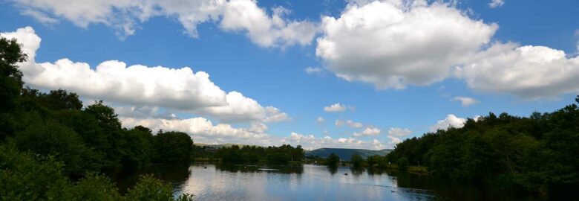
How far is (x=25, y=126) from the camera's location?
49875 millimetres

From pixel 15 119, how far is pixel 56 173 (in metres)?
41.0

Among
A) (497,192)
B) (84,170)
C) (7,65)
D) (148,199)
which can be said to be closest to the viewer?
(148,199)

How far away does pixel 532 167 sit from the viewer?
61.1m

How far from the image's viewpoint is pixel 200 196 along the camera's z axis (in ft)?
168

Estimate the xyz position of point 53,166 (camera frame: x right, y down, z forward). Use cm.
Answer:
(-1157, 322, 1798)

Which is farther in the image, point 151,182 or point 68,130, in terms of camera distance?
point 68,130

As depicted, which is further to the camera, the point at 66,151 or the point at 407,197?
the point at 407,197

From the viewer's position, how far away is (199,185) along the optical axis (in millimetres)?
65000

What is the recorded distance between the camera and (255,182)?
77.9 metres

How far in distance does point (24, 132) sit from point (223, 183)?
34.7 meters

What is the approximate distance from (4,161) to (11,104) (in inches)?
1296

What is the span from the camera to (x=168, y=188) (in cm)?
1221

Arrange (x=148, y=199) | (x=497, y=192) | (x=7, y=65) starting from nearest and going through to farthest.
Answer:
(x=148, y=199), (x=7, y=65), (x=497, y=192)

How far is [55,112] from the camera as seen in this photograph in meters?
75.2

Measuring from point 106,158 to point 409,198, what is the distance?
203 feet

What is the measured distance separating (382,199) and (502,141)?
3563 cm

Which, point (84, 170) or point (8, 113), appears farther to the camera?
point (84, 170)

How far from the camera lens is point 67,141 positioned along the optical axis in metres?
48.9

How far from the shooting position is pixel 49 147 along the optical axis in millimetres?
46625

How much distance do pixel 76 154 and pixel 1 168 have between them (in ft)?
109

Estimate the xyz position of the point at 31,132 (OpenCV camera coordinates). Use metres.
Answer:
(-32.11, 4.02, 45.62)

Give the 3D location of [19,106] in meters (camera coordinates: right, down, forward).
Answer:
(-39.50, 0.82, 53.66)
